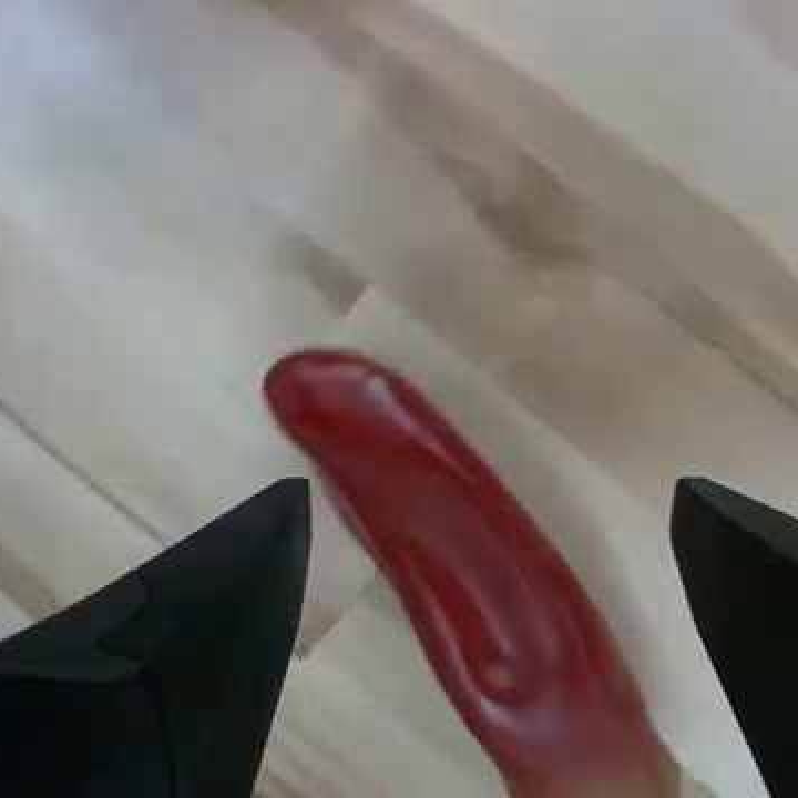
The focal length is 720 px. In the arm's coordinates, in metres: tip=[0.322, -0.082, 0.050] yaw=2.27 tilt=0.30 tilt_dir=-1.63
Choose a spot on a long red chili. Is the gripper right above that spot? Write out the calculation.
Long red chili: at (451, 553)
Where the gripper would land: (541, 437)
Error right in the image ≈ -0.016 m
Error up in the image ≈ -0.019 m
Image right, in the arm's axes = (cos(yaw), sin(yaw)) = (cos(2.27), sin(2.27)) = (-0.644, 0.765)
Image up, in the arm's axes = (-sin(yaw), cos(yaw)) = (-0.765, -0.644)
Move = error right · image right + error up · image up = -0.016 · (-0.644, 0.765) + (-0.019) · (-0.765, -0.644) = (0.025, 0.000) m
New position = tip + move = (0.322, -0.082) + (0.025, 0.000) = (0.347, -0.082) m
Length of the move = √(0.025² + 0.000²) = 0.025 m
Lined up (within 0.02 m)? 0.025 ≥ 0.02, so no
